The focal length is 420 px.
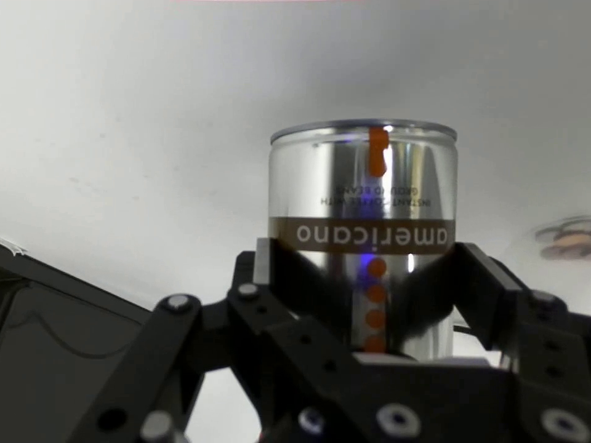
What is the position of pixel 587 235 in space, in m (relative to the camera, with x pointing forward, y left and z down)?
(0.289, -0.189, 0.009)

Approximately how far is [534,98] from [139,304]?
50.2 cm

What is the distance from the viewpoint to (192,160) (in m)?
0.25

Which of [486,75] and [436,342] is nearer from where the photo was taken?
[436,342]

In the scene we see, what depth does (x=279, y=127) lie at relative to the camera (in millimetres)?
221

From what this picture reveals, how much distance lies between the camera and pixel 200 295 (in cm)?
49.1

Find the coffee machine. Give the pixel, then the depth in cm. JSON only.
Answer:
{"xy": [51, 351], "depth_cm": 43.3}

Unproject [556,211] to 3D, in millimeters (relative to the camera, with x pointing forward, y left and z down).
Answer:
(279, -164, -6)

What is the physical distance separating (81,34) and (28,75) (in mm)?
45

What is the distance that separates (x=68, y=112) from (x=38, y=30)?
0.05 metres

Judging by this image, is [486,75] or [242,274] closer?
[242,274]

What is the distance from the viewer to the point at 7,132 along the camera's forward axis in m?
0.24

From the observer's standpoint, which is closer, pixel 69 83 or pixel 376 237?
pixel 376 237

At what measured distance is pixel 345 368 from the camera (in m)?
0.09

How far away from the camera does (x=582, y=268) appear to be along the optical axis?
0.915 ft

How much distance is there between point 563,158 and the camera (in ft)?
0.76

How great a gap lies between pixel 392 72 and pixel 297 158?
69mm

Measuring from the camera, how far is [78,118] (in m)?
0.22
